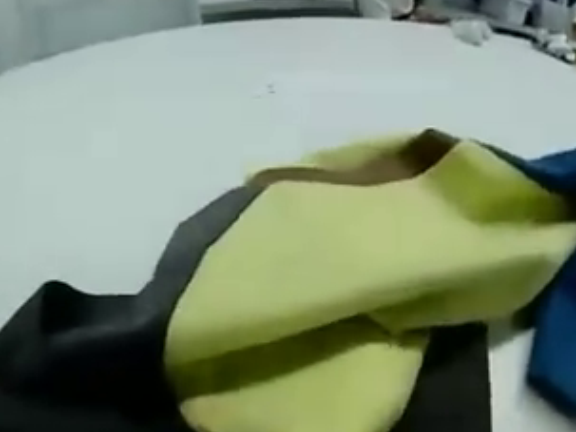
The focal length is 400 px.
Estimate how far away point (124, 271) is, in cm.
19.6
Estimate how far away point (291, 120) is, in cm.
35.0
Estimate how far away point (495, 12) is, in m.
2.709
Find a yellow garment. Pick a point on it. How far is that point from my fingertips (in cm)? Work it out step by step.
Where the fingertips would meet: at (332, 430), depth ≈ 12.4 cm
Yellow garment: at (307, 313), depth ≈ 12.4 cm
Ahead = object depth - fingertip depth = 12.4 - 12.4 = 0.0 cm
Right of the fingertips ≈ -0.8 cm
Down from the fingertips ≈ -3.9 cm
Straight-line distance = sqrt(ahead^2 + right^2 + down^2) = sqrt(0.0^2 + (-0.8)^2 + (-3.9)^2) = 4.0 cm
